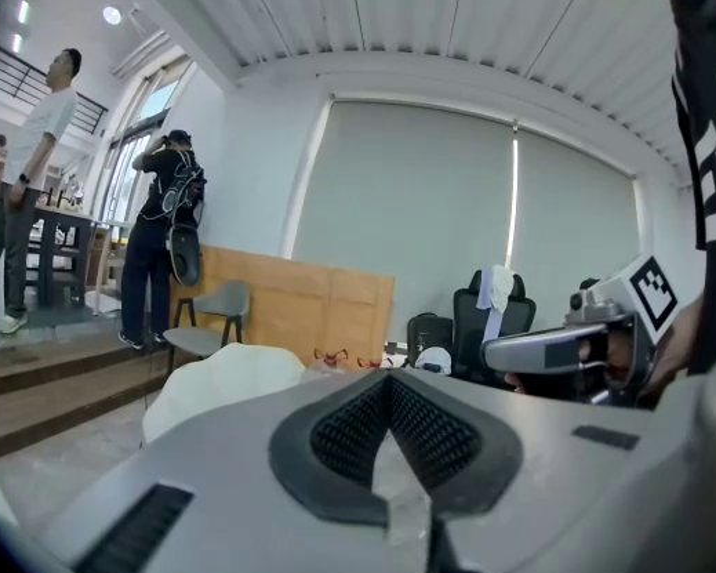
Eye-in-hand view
From the viewpoint of this shot, is the spot at pixel (x=389, y=109) under 10 feet away? -> Yes
Compare the depth of the spot at pixel (x=388, y=338) and the spot at pixel (x=465, y=309). Which is farther? -> The spot at pixel (x=388, y=338)
Find the distance between the spot at pixel (x=487, y=300) and the spot at pixel (x=344, y=239). -> 3.7 feet
The spot at pixel (x=487, y=300) — depth? -> 3.7 feet
camera to the spot at pixel (x=344, y=239) distance pls -> 5.2 feet
Depth to the spot at pixel (x=373, y=134), please. -> 4.9 feet
How far does the camera sit from the spot at pixel (x=370, y=268)? -> 5.2 feet
